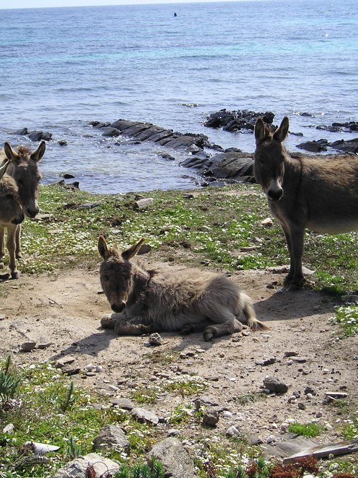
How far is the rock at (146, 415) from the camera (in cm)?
614.5
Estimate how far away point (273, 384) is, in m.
6.680
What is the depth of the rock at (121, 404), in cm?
648.8
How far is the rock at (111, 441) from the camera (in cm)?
548.8
